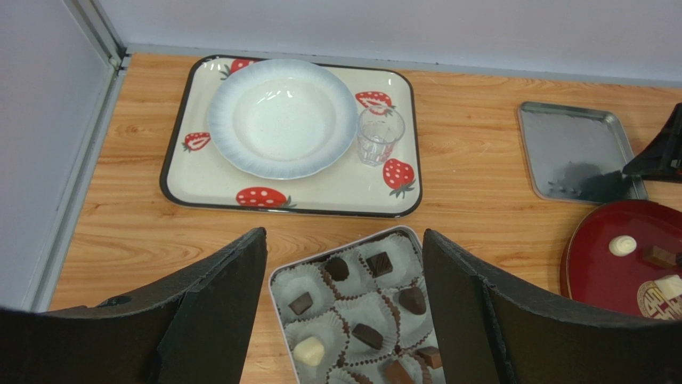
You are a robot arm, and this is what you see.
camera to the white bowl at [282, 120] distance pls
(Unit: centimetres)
51.4 centimetres, roughly.
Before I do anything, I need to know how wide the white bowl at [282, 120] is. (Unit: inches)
8.2 inches, roughly.
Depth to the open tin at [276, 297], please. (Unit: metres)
0.395 metres from the camera.
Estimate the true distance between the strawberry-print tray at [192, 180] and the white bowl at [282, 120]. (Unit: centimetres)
They're about 15.3 centimetres apart.
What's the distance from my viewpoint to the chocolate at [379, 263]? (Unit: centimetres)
The chocolate at [379, 263] sits about 42.1 centimetres away.
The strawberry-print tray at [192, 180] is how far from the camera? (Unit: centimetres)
Somewhere near 47.0 centimetres.
